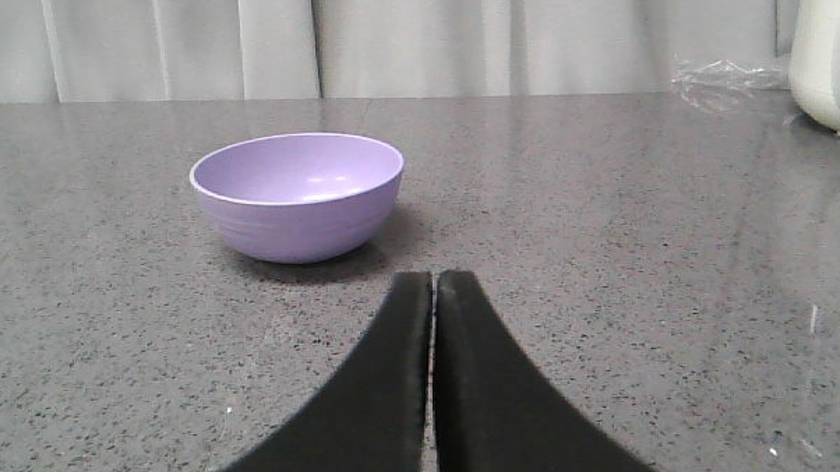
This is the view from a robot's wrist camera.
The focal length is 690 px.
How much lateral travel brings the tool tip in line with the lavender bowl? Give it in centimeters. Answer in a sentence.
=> Lining my fingers up with the lavender bowl takes a sideways move of 8.3 cm left.
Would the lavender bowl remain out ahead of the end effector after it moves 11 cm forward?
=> yes
